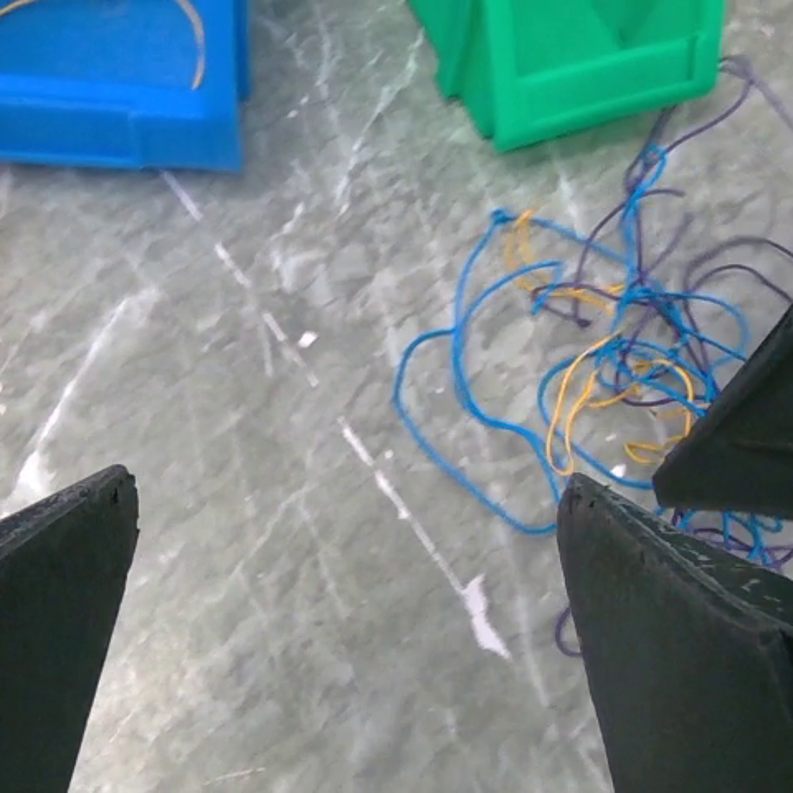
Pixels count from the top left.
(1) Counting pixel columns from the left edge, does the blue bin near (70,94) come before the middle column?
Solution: Yes.
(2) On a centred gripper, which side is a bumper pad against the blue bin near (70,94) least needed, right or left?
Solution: Right.
